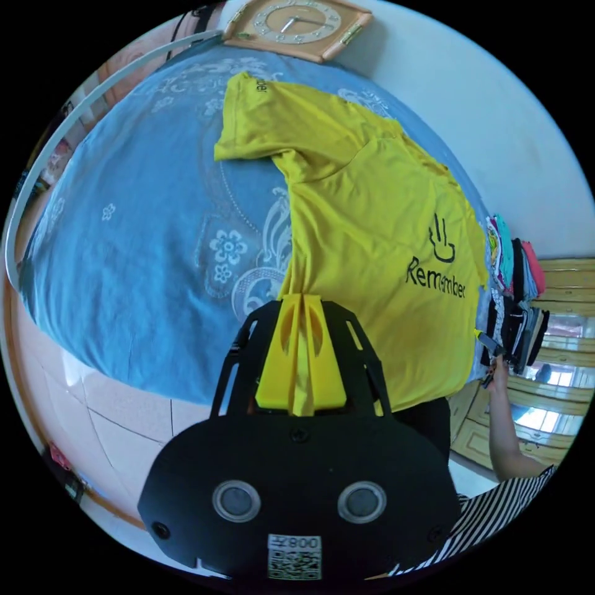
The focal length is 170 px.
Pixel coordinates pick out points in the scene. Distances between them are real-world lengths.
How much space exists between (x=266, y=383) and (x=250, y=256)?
6.92 inches

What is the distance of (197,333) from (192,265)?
8.2cm

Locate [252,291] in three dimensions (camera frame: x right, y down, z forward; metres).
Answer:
(-0.059, -0.013, 0.211)

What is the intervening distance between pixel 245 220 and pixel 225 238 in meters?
0.035

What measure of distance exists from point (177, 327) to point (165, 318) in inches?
0.77

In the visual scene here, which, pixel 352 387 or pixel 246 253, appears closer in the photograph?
pixel 352 387

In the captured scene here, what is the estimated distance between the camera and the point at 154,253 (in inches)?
6.54

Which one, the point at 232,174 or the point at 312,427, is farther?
the point at 232,174

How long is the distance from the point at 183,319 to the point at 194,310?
0.018 meters

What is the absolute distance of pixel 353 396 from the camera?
62 mm

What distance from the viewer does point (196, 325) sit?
0.186m

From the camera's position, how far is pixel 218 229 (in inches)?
7.67

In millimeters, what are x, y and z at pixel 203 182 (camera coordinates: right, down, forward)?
(-133, -165, 184)

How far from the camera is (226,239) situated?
199mm

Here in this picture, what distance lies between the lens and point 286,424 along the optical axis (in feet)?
0.162

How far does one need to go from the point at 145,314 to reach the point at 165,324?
31mm

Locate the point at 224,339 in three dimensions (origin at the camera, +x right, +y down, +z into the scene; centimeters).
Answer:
(-9.2, 4.6, 19.8)

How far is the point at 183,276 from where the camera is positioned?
180mm

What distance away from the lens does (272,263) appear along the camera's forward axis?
8.62 inches

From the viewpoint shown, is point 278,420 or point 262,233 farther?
point 262,233

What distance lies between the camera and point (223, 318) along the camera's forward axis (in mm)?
198
